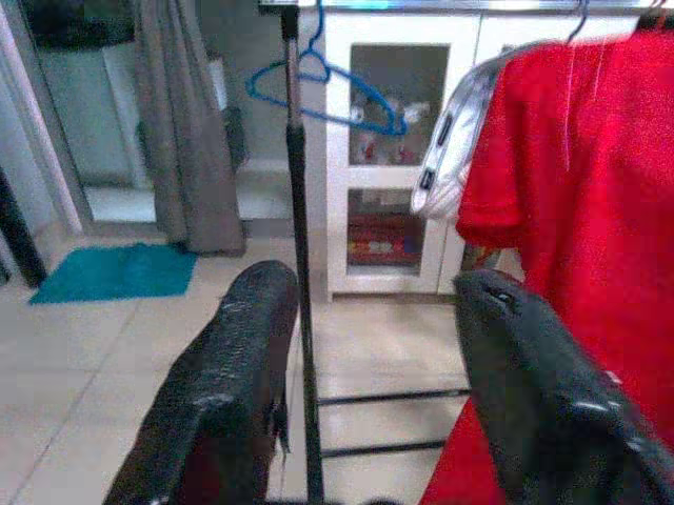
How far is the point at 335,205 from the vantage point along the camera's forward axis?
1142 millimetres

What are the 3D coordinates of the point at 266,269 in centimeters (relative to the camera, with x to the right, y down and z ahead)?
(-1.5, 0.3, 9.1)

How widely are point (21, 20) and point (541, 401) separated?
171.0cm

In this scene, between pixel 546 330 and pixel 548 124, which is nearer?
pixel 546 330

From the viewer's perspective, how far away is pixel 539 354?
6.5 cm

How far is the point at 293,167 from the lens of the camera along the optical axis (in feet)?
2.10

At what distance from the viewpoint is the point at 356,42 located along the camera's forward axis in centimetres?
94.0

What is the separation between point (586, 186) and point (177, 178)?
4.121 ft

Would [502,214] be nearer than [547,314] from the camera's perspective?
No

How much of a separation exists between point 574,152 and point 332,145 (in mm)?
830

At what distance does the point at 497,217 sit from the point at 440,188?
0.35m

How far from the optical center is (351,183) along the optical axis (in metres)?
1.11

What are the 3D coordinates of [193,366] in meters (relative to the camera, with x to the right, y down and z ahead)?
(-0.021, 0.016, 0.063)

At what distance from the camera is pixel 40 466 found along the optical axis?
2.877ft

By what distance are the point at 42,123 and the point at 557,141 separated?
1620 millimetres

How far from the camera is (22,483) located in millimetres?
851

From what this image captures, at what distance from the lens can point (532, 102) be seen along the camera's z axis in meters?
0.29

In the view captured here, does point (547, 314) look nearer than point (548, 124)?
Yes

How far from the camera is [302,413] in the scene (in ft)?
3.28

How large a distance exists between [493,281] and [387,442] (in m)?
0.95

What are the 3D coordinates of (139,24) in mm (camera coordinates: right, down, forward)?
(-523, -608, 1114)

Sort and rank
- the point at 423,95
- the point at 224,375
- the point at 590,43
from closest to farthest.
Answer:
the point at 224,375 → the point at 590,43 → the point at 423,95

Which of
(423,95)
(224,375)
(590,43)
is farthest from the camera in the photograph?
(423,95)
